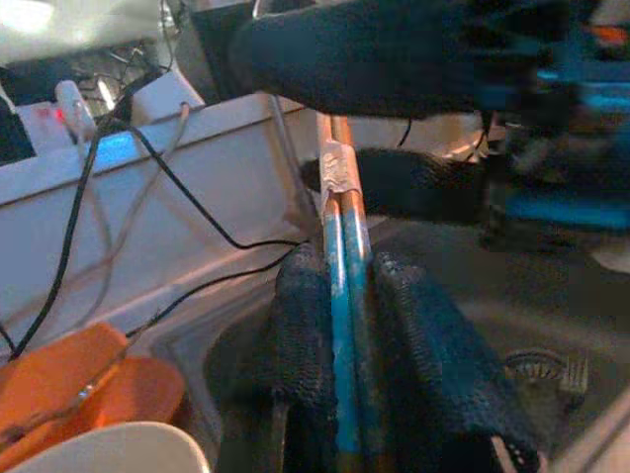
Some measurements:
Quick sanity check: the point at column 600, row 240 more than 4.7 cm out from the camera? Yes.
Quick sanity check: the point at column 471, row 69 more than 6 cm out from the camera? Yes.
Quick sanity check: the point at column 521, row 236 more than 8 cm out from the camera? Yes.
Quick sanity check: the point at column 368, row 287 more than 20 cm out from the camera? No.
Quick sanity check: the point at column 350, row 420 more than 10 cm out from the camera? No.
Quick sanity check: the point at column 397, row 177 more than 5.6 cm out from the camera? Yes.
